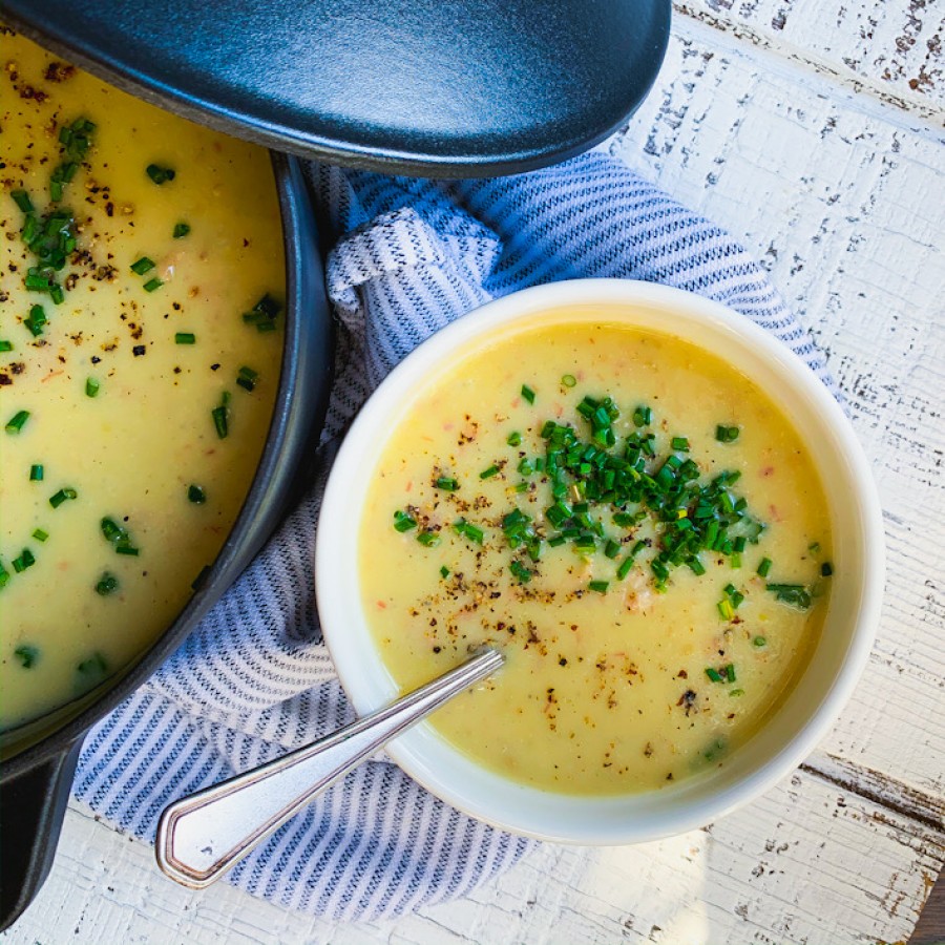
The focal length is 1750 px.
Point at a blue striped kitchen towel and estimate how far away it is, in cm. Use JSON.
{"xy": [274, 605], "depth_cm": 47.5}
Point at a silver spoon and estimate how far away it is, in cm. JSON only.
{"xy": [288, 782], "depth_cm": 41.8}
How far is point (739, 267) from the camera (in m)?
0.47
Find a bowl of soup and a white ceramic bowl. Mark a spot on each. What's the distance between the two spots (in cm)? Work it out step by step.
Bowl of soup: at (602, 558), depth ≈ 42.4 cm
White ceramic bowl: at (795, 708), depth ≈ 43.4 cm
Gap in the image plane ≈ 6.2 cm
Depth gap = 43.4 - 42.4 = 1.0 cm
Distance = sqrt(gap in the image plane^2 + depth gap^2) = sqrt(6.2^2 + 1.0^2) = 6.3 cm
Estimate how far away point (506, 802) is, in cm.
43.2
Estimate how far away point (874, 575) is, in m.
0.42
